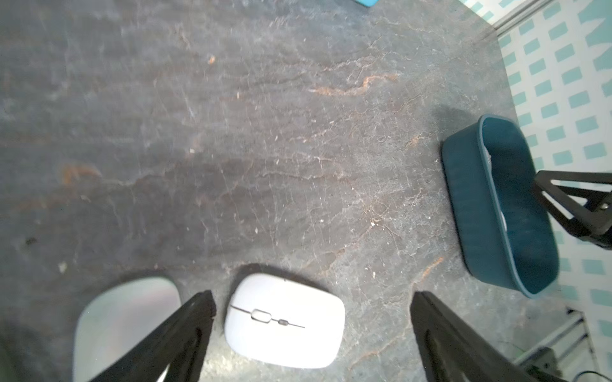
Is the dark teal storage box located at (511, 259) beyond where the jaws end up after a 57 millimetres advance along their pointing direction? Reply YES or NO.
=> YES
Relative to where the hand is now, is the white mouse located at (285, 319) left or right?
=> Left
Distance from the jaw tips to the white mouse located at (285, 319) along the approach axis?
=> 45 millimetres
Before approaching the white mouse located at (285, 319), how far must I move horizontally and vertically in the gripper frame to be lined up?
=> 19 millimetres left / 79 millimetres down
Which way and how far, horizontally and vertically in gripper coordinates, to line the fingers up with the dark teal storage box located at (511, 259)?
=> 252 millimetres right / 110 millimetres down
